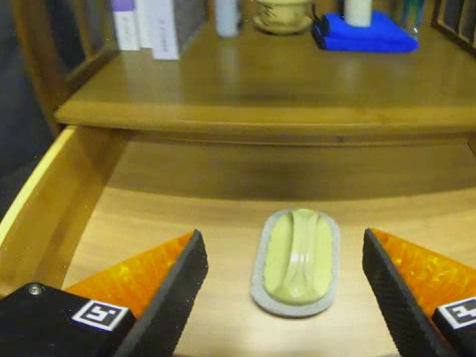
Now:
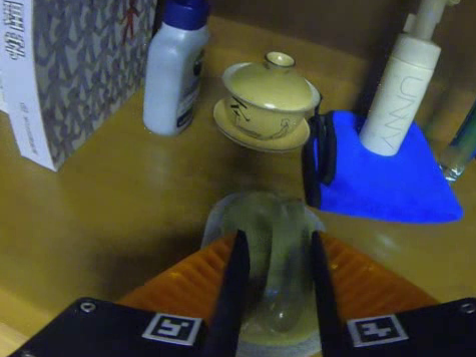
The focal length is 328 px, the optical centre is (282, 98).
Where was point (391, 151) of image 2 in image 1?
[364, 22]
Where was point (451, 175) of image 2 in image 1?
[410, 31]
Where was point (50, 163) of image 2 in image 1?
[175, 55]
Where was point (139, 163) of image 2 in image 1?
[224, 48]
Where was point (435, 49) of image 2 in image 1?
out of view
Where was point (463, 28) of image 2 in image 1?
out of view
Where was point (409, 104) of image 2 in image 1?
out of view
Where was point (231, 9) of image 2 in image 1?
out of view
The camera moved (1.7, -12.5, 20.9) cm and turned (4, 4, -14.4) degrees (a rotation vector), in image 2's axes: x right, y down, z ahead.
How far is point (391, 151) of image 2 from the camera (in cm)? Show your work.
Match in image 1: (364, 22)
Lens distortion: too large to triangulate
Depth ≈ 29.2 cm
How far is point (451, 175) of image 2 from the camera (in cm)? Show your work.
Match in image 1: (410, 31)
Lens distortion: too large to triangulate
Depth ≈ 29.8 cm
